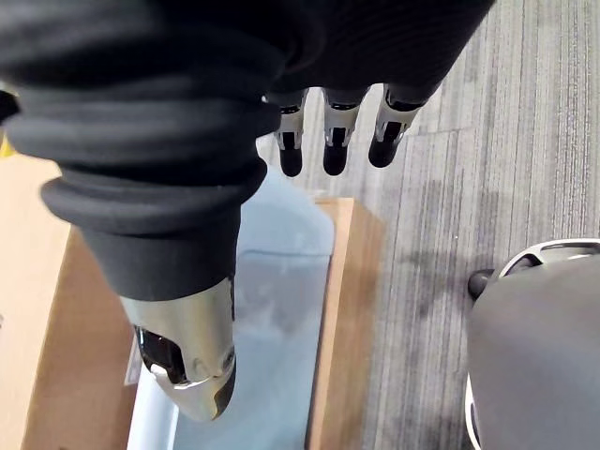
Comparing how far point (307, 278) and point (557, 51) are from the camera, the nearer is point (307, 278).
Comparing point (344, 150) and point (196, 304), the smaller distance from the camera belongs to point (196, 304).
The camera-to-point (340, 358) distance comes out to 47cm.
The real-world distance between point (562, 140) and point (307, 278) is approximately 49cm.
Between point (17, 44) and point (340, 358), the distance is 50cm.
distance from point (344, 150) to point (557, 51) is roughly 62cm
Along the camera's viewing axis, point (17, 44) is 4cm out.
